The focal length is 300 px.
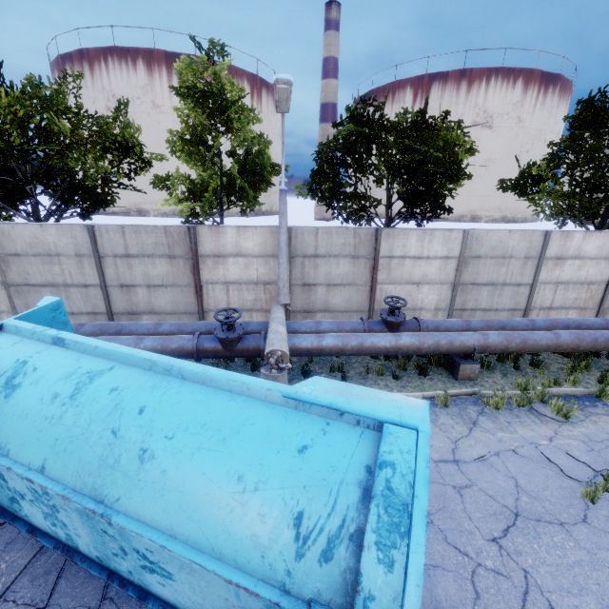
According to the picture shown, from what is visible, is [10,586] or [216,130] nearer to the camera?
[10,586]

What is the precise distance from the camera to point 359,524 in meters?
2.12

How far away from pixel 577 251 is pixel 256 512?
43.4 ft

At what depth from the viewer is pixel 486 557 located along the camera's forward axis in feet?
13.6

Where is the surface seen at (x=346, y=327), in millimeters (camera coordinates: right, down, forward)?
(1190, 655, 8555)

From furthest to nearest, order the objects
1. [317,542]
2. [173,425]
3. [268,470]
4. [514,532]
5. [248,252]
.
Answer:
1. [248,252]
2. [514,532]
3. [173,425]
4. [268,470]
5. [317,542]

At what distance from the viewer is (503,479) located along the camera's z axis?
210 inches

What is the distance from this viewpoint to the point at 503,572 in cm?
399

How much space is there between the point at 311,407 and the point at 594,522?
17.3 feet

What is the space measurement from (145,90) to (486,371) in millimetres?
76328

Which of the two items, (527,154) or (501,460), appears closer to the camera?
(501,460)

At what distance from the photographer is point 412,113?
14.0 meters

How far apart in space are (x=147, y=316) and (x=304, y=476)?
937 centimetres

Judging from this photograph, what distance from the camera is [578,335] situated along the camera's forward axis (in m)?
8.20

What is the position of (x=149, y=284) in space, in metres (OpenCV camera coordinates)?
(-4.92, -0.65, 9.70)

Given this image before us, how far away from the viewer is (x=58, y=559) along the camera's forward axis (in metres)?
3.98

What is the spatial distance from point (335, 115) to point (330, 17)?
1571 cm

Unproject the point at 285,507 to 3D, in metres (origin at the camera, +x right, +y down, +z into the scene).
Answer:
(-0.14, 1.51, 2.26)

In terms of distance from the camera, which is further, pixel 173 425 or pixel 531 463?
pixel 531 463

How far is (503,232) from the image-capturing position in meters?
10.1

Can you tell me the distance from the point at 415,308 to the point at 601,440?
18.6 feet

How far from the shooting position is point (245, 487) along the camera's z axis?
94.2 inches

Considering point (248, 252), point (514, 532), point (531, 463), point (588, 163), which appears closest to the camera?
point (514, 532)
